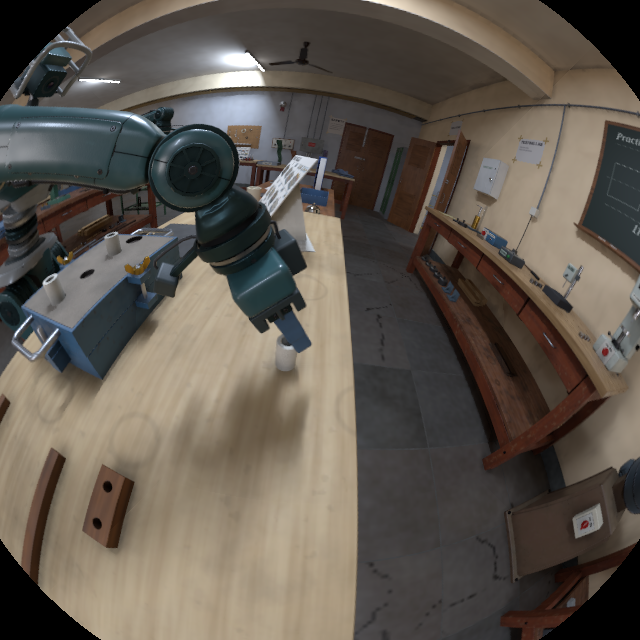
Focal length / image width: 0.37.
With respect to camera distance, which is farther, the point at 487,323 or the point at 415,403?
the point at 487,323

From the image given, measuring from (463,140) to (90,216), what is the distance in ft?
22.804

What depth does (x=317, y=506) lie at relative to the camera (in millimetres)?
194

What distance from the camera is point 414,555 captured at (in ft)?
1.926

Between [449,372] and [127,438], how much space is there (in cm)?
180.0

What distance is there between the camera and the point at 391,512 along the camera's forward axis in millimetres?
763

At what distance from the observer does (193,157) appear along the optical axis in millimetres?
101

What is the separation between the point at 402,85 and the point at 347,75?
1.148 metres

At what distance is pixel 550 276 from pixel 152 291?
7.871ft

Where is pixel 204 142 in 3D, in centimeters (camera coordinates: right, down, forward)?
(-6.9, -10.6, 9.9)

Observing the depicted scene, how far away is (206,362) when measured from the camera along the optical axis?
1.015 feet

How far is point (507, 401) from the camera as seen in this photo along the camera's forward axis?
104.2 cm

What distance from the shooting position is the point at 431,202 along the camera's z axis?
16.883 ft

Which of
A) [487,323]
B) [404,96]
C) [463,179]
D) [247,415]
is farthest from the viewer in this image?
[404,96]

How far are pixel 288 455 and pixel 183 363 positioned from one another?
0.197 meters

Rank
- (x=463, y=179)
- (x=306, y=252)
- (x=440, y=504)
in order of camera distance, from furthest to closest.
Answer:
(x=463, y=179) > (x=440, y=504) > (x=306, y=252)

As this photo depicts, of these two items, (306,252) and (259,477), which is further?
(306,252)

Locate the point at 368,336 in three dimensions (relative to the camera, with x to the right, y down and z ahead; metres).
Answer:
(0.350, 0.119, 1.660)

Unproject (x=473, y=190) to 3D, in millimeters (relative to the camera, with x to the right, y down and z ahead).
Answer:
(2058, -1736, 2322)

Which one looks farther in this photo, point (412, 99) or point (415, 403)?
point (412, 99)

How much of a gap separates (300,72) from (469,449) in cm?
655.6

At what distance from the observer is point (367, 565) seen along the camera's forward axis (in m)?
0.559

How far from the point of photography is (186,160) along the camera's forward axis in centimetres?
10.0
